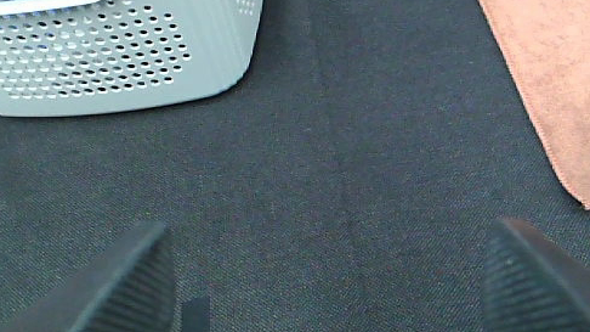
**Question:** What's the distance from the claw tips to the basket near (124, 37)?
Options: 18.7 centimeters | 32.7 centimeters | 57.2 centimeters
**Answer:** 32.7 centimeters

